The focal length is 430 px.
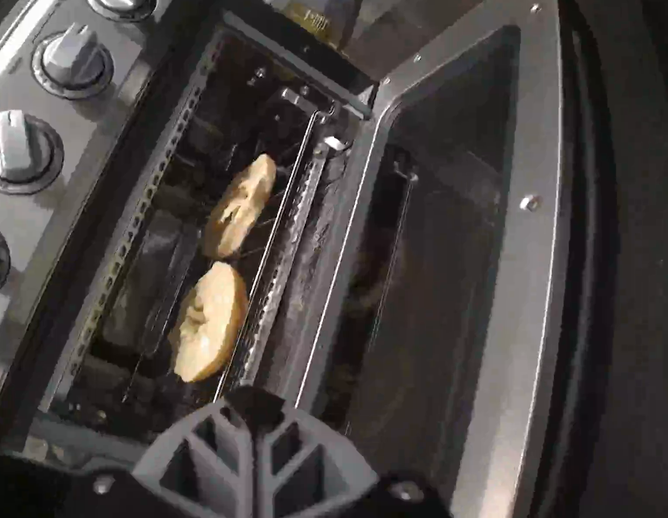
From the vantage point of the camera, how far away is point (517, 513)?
14.9 cm

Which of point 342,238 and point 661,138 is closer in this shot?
point 661,138

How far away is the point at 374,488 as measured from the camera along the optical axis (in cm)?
7.6

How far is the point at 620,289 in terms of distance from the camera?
0.762ft

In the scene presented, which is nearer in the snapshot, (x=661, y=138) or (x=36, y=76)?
(x=36, y=76)

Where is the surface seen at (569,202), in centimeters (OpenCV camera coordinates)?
(11.1, -2.7, 20.5)

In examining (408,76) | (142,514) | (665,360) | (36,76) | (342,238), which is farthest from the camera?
(408,76)

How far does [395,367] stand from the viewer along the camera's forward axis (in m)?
0.328

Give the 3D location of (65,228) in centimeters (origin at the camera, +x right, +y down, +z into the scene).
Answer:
(-15.6, -2.0, 22.4)

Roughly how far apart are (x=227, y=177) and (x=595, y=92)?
1.377ft

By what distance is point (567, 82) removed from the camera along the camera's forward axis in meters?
0.228

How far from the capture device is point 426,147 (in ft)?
1.361

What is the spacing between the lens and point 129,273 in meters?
0.531

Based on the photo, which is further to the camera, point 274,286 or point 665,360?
point 274,286

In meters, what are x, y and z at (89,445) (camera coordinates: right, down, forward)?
(-0.145, 0.113, 0.223)

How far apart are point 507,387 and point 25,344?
0.801 ft

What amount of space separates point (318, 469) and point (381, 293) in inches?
11.51

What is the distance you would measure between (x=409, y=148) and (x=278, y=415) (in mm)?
366

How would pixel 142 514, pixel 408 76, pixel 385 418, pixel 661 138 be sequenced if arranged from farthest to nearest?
pixel 408 76 > pixel 385 418 > pixel 661 138 > pixel 142 514

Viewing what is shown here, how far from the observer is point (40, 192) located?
0.216 meters

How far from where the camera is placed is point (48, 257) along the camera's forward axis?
21.5 centimetres

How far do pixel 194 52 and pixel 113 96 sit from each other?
89 mm

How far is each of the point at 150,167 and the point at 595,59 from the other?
306 millimetres
